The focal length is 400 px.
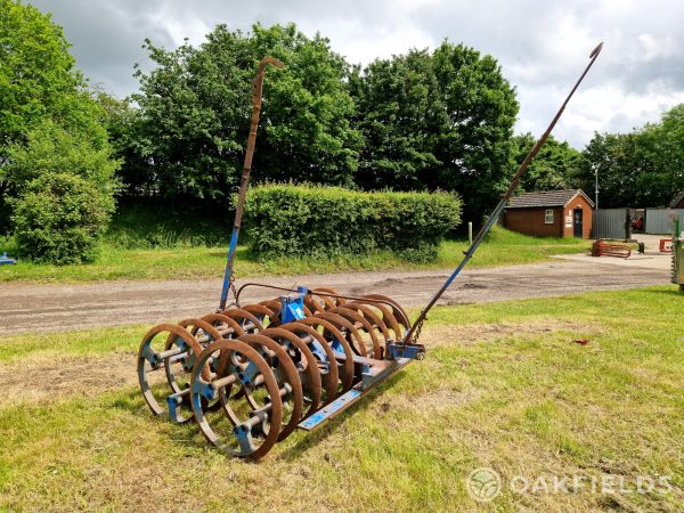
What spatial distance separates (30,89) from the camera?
19.8m

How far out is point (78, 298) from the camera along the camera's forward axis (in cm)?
916

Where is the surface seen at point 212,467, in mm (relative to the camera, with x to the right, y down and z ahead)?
(-906, 1480, 2822)

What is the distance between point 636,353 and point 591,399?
1904 millimetres

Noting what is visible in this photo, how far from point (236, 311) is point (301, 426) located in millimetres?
1643

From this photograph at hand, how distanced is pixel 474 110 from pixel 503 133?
99.7 inches

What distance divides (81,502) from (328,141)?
881 inches

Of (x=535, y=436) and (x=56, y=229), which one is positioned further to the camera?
(x=56, y=229)

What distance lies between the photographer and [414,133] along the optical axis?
1090 inches

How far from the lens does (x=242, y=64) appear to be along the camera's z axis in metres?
26.7

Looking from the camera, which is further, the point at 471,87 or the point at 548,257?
the point at 471,87

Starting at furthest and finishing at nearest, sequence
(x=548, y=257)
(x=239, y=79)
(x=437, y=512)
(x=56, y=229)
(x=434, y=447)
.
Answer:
(x=239, y=79) > (x=548, y=257) > (x=56, y=229) > (x=434, y=447) > (x=437, y=512)

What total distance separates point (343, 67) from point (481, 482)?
99.0 feet

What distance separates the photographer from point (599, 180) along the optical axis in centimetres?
5078

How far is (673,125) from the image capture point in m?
50.1

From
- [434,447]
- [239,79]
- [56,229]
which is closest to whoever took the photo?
[434,447]

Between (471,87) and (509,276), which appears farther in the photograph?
(471,87)

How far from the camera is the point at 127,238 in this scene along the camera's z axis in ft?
65.7

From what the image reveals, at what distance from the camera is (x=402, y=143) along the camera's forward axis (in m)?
26.8

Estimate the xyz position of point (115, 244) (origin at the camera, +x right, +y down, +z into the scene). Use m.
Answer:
(-10.90, -0.58, 19.42)

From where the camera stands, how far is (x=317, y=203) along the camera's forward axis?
1380 centimetres

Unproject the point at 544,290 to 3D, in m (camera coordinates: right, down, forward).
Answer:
(5.49, 0.91, 10.94)

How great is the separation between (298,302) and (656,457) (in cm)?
321
